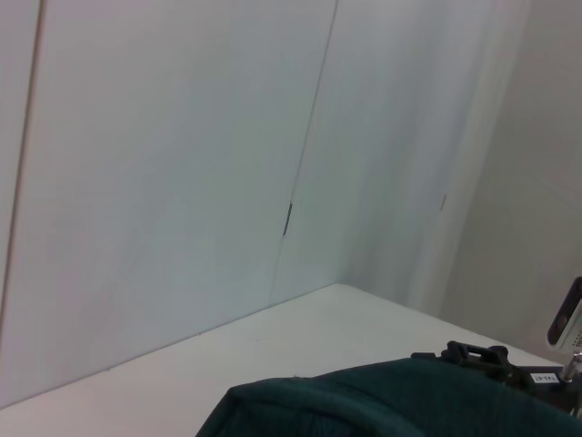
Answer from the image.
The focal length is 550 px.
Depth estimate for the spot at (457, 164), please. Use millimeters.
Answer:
1298 millimeters
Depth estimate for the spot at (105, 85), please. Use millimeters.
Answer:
399 millimeters
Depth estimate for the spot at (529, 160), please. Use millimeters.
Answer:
1494 millimeters
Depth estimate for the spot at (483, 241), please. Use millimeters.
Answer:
1569 millimeters
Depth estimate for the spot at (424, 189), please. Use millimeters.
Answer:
1129 millimeters
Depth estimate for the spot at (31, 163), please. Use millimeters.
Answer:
369 millimeters
